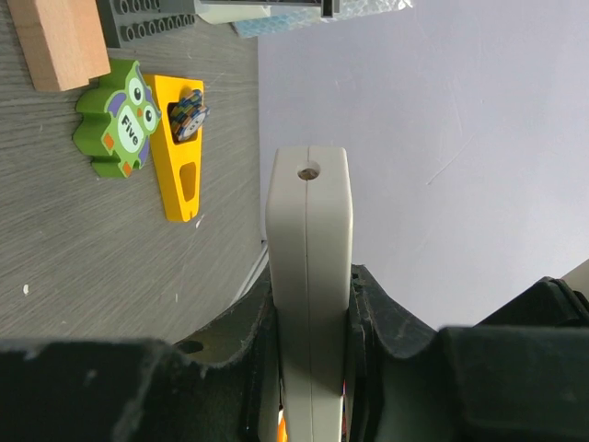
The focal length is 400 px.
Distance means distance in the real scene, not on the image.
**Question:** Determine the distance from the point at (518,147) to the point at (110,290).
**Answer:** The real-world distance between the point at (518,147) and the point at (110,290) is approximately 67.9 centimetres.

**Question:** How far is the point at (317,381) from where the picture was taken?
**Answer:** The estimated depth of the point at (317,381) from the camera is 11.5 centimetres.

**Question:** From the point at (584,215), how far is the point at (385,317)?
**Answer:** The actual distance between the point at (584,215) and the point at (385,317) is close to 79.7 centimetres.

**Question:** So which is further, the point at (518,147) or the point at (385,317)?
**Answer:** Of the point at (518,147) and the point at (385,317), the one farther from the camera is the point at (518,147).

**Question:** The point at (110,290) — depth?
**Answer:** From the viewpoint of this photo, the point at (110,290) is 28.8 centimetres away.

